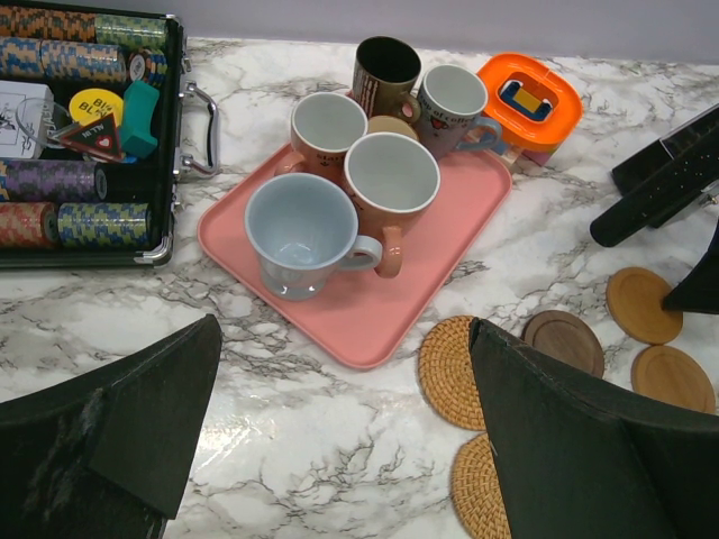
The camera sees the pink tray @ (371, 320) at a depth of 41.6 centimetres.
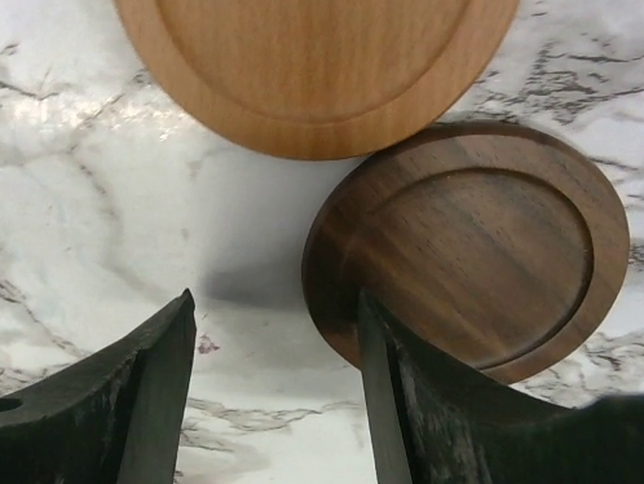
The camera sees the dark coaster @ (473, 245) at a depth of 13.8 centimetres.
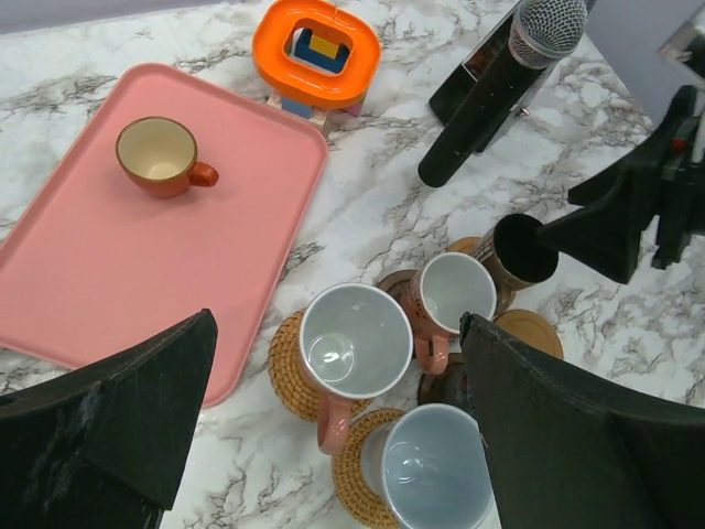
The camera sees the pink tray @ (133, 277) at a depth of 37.9 centimetres.
